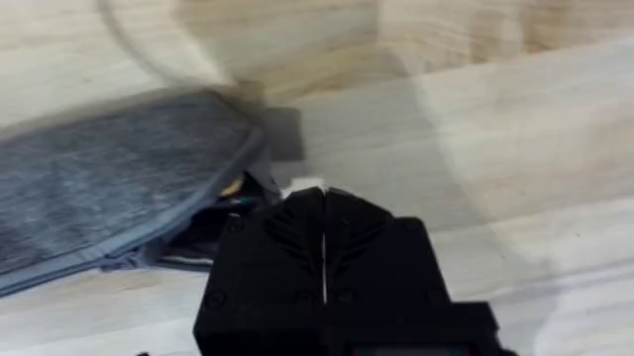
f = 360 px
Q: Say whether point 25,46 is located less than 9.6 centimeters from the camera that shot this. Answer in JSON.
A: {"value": false}
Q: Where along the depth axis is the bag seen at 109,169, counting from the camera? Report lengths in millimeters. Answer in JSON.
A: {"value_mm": 176}
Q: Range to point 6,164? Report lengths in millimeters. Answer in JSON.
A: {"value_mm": 187}
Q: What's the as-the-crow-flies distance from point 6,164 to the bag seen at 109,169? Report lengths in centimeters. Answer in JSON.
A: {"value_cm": 6.1}
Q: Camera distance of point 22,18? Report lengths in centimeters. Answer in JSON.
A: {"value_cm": 19.0}
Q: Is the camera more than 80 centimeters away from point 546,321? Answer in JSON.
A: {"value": false}
